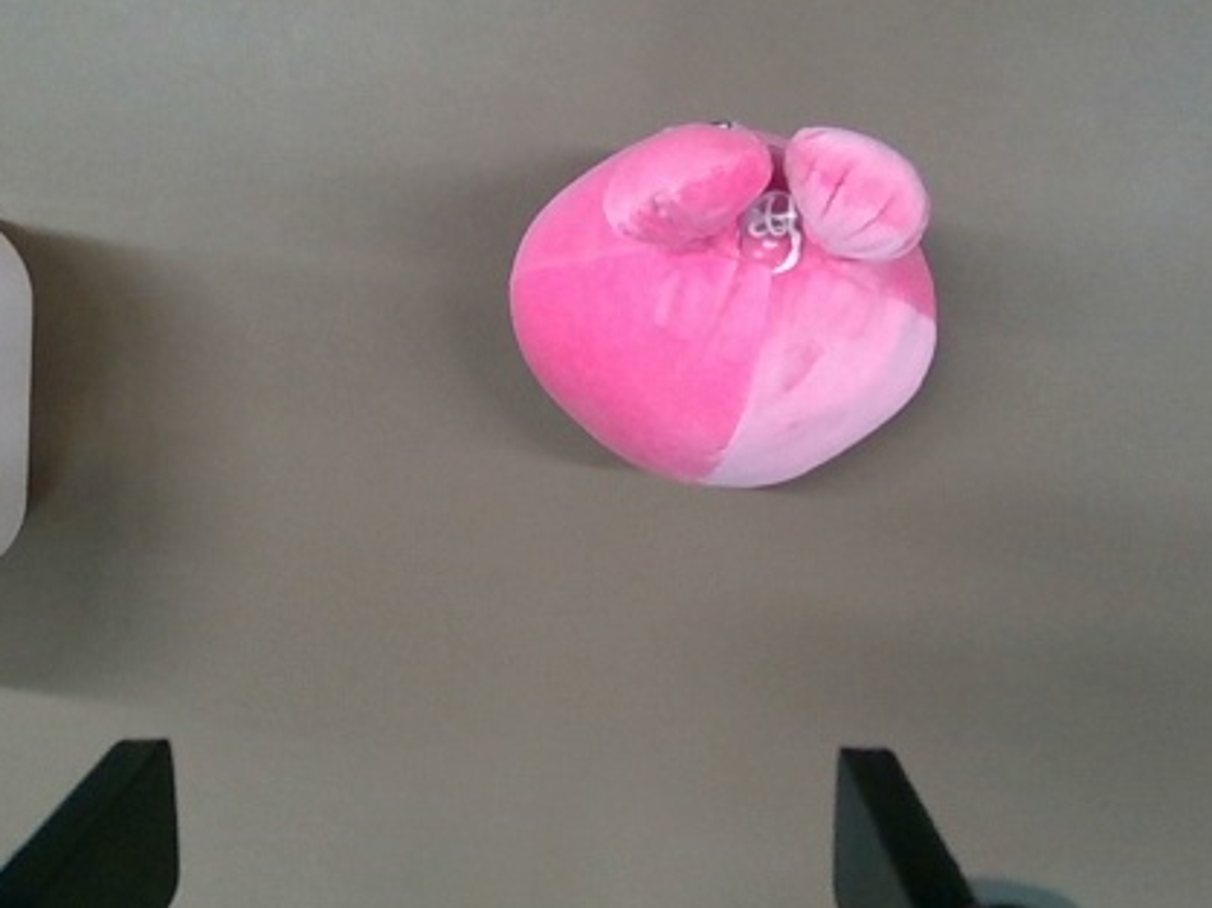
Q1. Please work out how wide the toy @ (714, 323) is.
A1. 18.0 cm

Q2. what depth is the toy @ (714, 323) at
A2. 42.2 cm

